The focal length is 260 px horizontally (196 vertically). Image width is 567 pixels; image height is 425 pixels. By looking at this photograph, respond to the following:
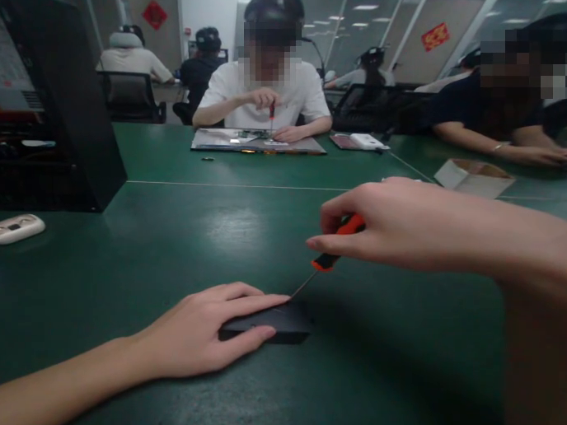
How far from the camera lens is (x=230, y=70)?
3.451 feet

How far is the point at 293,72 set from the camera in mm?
1075

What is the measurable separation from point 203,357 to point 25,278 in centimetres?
29.7

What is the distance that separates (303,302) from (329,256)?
0.089 metres

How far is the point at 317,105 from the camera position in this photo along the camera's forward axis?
1140 millimetres

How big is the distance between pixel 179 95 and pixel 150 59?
39.2 cm

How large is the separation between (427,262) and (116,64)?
2778mm

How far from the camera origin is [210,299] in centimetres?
24.5

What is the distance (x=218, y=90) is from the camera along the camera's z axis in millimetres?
1017

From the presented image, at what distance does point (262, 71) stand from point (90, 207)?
1012 mm

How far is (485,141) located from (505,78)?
307 mm

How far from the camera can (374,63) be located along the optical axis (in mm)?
2458

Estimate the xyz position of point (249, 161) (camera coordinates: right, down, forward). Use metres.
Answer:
(-0.102, -0.195, 0.762)

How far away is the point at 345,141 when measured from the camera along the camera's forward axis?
99.3 centimetres

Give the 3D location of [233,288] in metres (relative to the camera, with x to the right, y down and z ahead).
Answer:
(-0.054, 0.109, 0.271)

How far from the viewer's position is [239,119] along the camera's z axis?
113.8cm

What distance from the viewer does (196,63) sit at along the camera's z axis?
2143 millimetres

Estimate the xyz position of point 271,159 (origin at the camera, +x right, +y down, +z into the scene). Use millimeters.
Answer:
(-39, -206, 793)
